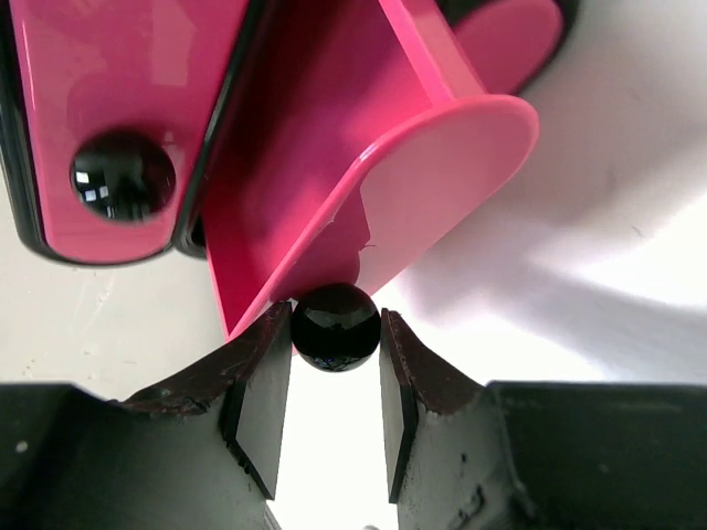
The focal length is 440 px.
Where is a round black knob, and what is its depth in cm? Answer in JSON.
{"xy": [335, 326], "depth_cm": 13.2}
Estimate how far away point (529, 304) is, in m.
0.190
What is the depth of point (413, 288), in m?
0.253
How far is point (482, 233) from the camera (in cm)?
20.9
